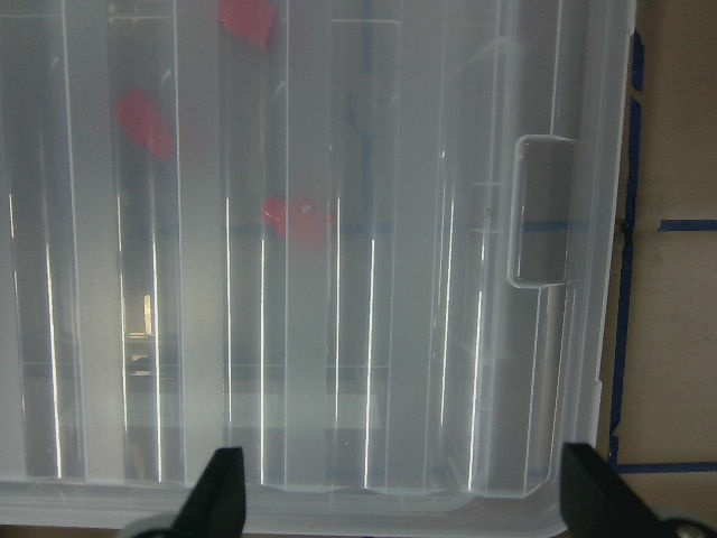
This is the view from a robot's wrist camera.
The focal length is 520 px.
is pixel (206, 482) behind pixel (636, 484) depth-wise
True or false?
False

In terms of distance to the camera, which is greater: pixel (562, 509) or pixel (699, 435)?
pixel (699, 435)

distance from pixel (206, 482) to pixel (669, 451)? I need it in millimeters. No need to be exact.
528

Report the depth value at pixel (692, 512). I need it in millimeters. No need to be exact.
517

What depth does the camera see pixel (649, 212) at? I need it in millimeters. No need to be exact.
474

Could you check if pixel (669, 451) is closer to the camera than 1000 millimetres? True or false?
True

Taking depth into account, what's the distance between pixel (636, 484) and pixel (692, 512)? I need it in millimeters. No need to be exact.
68

